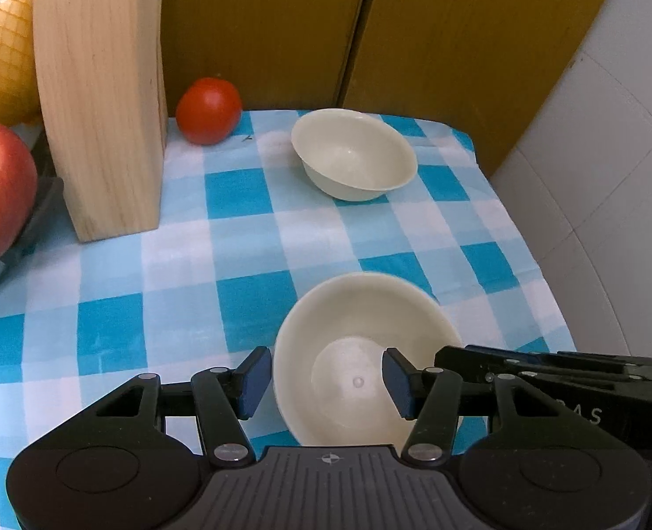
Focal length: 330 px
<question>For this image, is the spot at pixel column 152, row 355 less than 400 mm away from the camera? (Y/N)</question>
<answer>Y.</answer>
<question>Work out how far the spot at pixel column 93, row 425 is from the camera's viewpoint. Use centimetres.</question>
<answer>Around 5.7 cm.</answer>
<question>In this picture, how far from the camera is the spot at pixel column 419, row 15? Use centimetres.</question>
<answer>Maybe 27.9 cm.</answer>
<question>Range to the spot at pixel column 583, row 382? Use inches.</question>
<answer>3.4 in from the camera.</answer>
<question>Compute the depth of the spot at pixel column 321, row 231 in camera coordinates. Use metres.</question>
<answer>Somewhere near 0.271 m.</answer>
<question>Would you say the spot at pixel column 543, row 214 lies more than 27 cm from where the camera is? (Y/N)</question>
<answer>Y.</answer>
